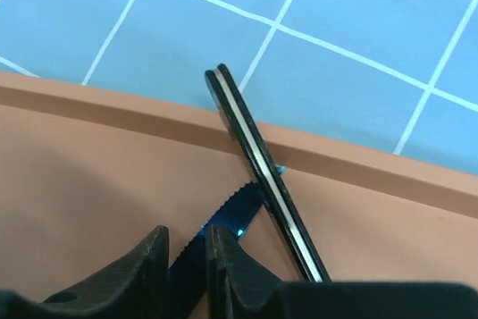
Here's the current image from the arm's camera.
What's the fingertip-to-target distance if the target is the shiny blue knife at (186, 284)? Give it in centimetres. Around 2.3 centimetres, I'd say.
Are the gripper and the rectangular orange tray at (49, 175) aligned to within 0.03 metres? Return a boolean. False
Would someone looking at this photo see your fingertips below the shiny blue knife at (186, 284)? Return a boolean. False.
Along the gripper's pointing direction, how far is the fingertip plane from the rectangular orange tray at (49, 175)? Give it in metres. Something like 0.037 metres.
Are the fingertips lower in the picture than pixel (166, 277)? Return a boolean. False.
